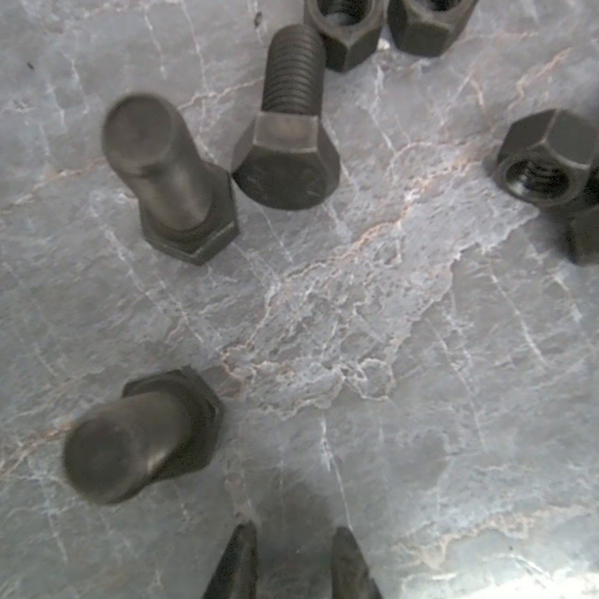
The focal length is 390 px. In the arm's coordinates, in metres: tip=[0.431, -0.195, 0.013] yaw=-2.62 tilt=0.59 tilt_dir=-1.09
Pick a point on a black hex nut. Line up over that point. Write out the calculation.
Black hex nut: at (337, 19)
Going straight down, the gripper lands at: (291, 535)
Gap right in the image ≈ 0.013 m
Gap up in the image ≈ 0.133 m
Image right, in the arm's axes = (cos(yaw), sin(yaw)) = (cos(-2.62), sin(-2.62)) = (-0.867, -0.498)
Image up, in the arm's axes = (-sin(yaw), cos(yaw)) = (0.498, -0.867)
Move = gap right × image right + gap up × image up = 0.013 × (-0.867, -0.498) + 0.133 × (0.498, -0.867) = (0.055, -0.122) m
Goal = tip + move = (0.431, -0.195) + (0.055, -0.122) = (0.486, -0.317) m
Distance to move = √(0.055² + (-0.122)²) = 0.134 m
Already lined up (within 0.02 m)? 0.134 ≥ 0.02, so no
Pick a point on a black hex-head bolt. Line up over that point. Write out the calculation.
Black hex-head bolt: at (284, 159)
Going straight down, the gripper lands at: (291, 535)
Gap right in the image ≈ -0.002 m
Gap up in the image ≈ 0.083 m
Image right, in the arm's axes = (cos(yaw), sin(yaw)) = (cos(-2.62), sin(-2.62)) = (-0.867, -0.498)
Image up, in the arm's axes = (-sin(yaw), cos(yaw)) = (0.498, -0.867)
Move = gap right × image right + gap up × image up = -0.002 × (-0.867, -0.498) + 0.083 × (0.498, -0.867) = (0.043, -0.071) m
Goal = tip + move = (0.431, -0.195) + (0.043, -0.071) = (0.474, -0.266) m
Distance to move = √(0.043² + (-0.071)²) = 0.083 m
Already lined up (within 0.02 m)? 0.083 ≥ 0.02, so no
